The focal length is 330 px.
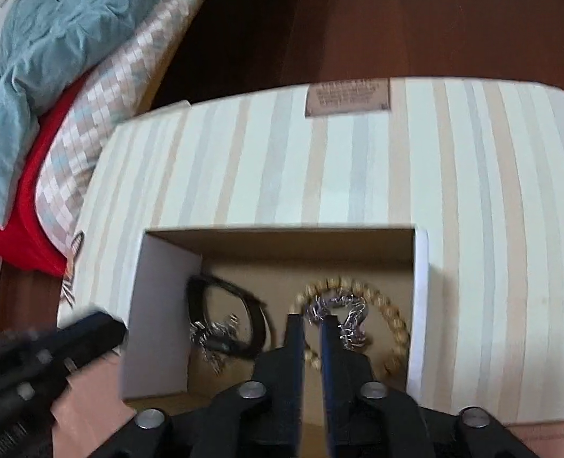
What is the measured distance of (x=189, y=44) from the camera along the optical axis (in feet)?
4.027

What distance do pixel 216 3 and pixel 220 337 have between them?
162.0 centimetres

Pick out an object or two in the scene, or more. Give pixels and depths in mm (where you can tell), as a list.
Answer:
- wooden bead bracelet [394,311]
- brown label [349,97]: 264 mm
- open cardboard box [154,295]: 219 mm
- bed [100,39]: 449 mm
- bead ring [346,311]
- striped cloth [501,199]: 190 mm

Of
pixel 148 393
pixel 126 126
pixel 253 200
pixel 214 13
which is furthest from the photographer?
pixel 214 13

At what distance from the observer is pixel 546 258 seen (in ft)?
0.541

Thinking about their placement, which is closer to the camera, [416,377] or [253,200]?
[416,377]

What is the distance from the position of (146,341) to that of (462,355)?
8.32 inches

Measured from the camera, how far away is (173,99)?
1.109 metres

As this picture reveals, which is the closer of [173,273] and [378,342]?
[378,342]

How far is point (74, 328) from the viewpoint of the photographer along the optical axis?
14.0cm

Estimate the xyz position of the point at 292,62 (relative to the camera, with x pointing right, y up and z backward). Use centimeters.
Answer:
(2.4, 52.2, -93.8)

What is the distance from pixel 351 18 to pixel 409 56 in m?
0.287

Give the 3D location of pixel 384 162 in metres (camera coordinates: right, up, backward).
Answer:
(0.076, 0.050, -0.234)

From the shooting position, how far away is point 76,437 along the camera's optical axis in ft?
0.927

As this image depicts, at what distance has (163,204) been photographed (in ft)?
1.037

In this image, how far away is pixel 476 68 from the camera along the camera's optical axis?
69.4 centimetres

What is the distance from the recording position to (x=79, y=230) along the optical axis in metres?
0.379

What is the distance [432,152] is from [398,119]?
41 mm
